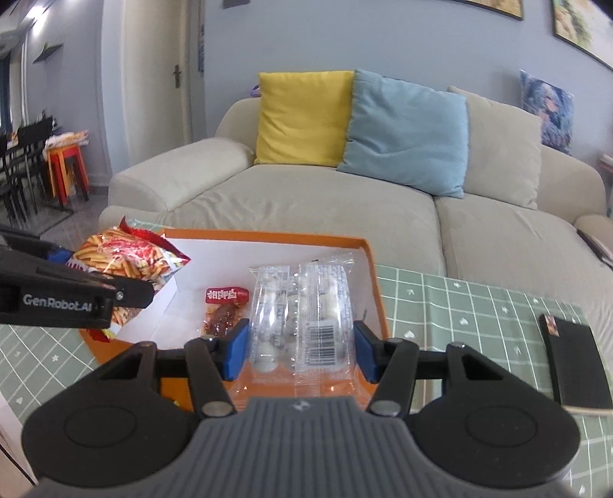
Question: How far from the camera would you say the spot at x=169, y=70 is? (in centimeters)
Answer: 209.1cm

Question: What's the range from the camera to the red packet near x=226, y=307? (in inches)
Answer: 15.5in

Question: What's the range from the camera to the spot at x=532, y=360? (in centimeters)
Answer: 31.2cm

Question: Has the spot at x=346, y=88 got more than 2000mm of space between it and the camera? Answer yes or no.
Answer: No

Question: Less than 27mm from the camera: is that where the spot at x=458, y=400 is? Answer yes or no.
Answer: No

